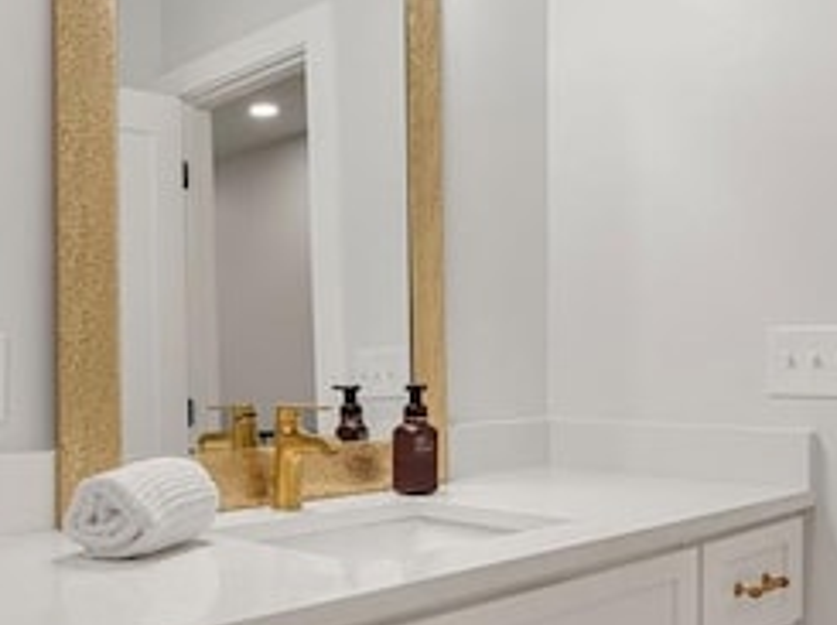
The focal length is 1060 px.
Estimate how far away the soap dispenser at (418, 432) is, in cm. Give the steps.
Edge pixels: (415, 383), (415, 496)
Physical size ≈ 19.0 cm
Apparent size = 496 - 383 = 113 px
Depth = focal length * physical size / apparent size = 1060 * 19.0 / 113 = 178.2 cm
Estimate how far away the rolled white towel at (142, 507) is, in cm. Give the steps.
Edge pixels: (64, 529), (218, 489)
Physical size ≈ 18.0 cm
Apparent size = sqrt((218 - 64)^2 + (529 - 489)^2) = 159 px
Depth = focal length * physical size / apparent size = 1060 * 18.0 / 159 = 120.0 cm
